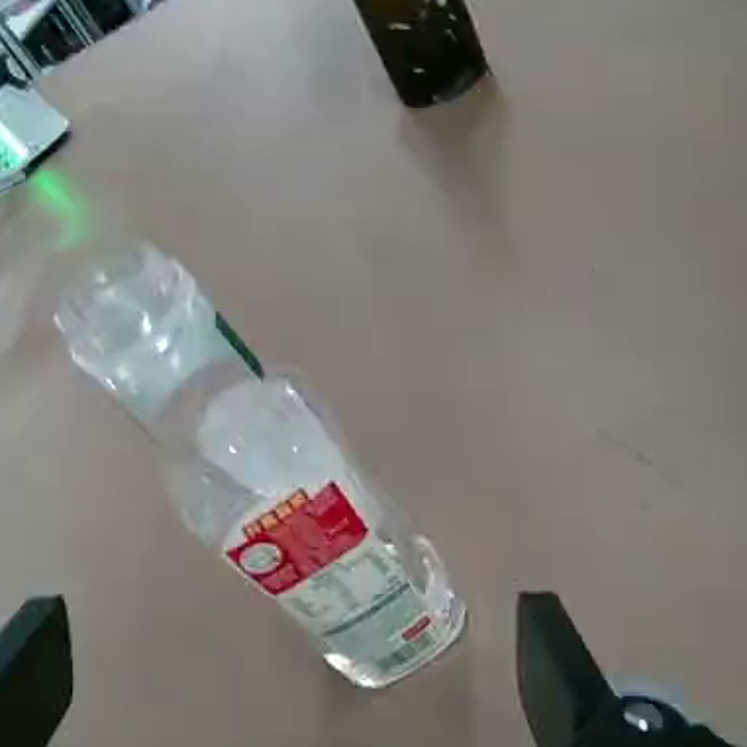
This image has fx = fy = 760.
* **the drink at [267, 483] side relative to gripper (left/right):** Left.
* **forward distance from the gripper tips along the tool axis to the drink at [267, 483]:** 8 cm.
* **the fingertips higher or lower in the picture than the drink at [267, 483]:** Lower.
